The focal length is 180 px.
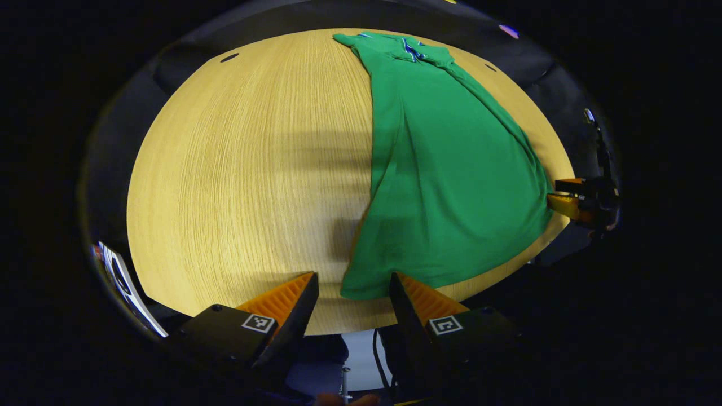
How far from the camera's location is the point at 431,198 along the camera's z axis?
0.496ft

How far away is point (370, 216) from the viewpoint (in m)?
0.143

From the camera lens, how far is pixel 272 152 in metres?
0.142

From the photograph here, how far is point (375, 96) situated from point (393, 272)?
20.4 centimetres

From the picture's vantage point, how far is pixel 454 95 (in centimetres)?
19.4

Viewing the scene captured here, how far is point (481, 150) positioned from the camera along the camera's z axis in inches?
7.00

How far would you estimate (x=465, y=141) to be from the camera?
176 millimetres

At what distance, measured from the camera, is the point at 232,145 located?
0.137 m

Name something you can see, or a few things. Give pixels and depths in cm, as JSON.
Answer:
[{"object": "green polo shirt", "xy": [445, 169], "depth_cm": 16.1}, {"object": "round wooden table", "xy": [242, 169], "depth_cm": 13.5}]

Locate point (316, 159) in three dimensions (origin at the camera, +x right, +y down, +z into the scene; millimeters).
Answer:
(-38, -46, 147)

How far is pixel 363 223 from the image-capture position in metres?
0.142

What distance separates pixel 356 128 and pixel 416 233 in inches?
4.81

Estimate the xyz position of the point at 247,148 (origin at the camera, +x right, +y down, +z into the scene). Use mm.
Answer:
(-108, -63, 139)

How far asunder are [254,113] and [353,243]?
185 mm

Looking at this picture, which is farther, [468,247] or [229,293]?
[468,247]

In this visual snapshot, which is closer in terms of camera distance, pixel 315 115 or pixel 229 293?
pixel 229 293

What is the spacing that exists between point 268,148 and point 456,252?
0.676ft
